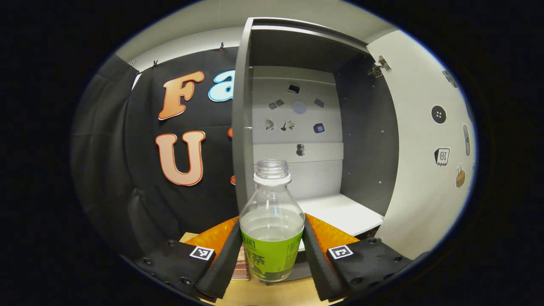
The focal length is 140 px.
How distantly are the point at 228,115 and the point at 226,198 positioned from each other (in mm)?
471

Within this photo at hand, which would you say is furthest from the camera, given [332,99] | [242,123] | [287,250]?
[332,99]

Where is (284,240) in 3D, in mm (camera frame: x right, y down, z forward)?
(11, 79, 91)

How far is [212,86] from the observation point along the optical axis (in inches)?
24.20

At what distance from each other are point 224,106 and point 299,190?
1.876 ft

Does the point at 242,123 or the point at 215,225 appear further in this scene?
the point at 215,225

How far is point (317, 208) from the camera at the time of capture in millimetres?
411

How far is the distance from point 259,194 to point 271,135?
0.395 meters

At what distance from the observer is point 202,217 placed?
0.634 metres

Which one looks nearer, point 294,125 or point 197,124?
point 294,125

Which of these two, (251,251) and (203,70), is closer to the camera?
(251,251)

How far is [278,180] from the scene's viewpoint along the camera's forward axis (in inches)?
4.25

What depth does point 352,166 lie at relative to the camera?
0.445 m

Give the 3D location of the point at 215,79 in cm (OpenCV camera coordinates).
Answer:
(-31.4, -49.4, 61.5)

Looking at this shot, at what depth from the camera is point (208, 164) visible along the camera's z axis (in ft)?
2.025

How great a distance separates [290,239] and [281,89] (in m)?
0.550

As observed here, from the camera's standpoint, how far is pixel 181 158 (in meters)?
0.603

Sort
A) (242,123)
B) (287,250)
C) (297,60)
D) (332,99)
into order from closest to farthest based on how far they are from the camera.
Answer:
(287,250) < (242,123) < (297,60) < (332,99)

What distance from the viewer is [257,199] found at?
0.110m

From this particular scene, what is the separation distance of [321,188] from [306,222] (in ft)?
1.445

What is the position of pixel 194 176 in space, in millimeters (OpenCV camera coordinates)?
(-393, 123, 615)

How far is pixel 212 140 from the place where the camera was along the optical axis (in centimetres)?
61.5

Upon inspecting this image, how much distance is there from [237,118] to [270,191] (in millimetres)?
127
